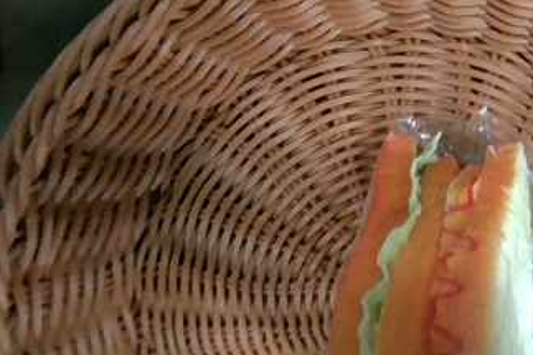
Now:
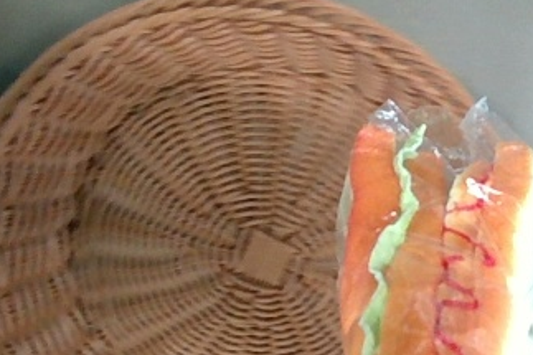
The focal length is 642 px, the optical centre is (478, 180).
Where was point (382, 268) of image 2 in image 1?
moved
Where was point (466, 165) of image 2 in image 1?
moved
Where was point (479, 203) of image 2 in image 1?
moved
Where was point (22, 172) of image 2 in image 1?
[122, 106]
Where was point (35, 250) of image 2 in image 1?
[100, 220]
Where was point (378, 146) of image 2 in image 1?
moved
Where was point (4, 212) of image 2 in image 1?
[79, 157]
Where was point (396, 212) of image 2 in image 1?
moved
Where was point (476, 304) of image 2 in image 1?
moved
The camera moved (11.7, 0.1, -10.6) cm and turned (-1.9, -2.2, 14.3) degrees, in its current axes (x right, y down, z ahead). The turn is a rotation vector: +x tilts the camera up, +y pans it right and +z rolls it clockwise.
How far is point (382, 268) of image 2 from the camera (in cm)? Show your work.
Match in image 1: it moved, so can't triangulate
Depth by eye: about 14.1 cm
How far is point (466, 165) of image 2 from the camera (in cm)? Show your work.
Match in image 1: it moved, so can't triangulate
Depth by eye: about 17.9 cm
